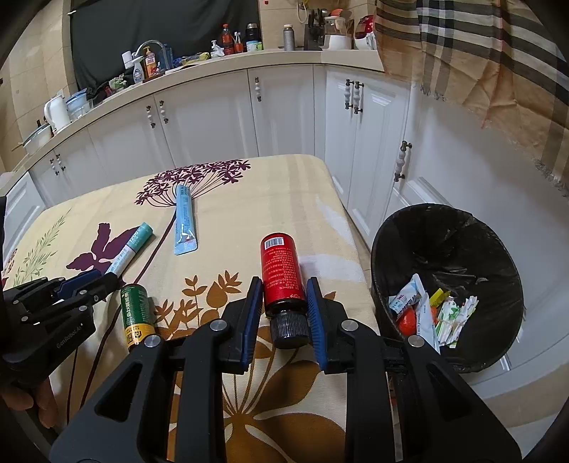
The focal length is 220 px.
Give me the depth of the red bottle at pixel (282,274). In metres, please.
About 0.119 metres from the camera.

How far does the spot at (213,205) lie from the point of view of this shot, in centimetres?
Roughly 22.7 centimetres from the viewpoint.

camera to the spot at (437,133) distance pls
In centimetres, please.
It's roughly 35.6 centimetres from the lens.

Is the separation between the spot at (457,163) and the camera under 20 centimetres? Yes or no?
No.

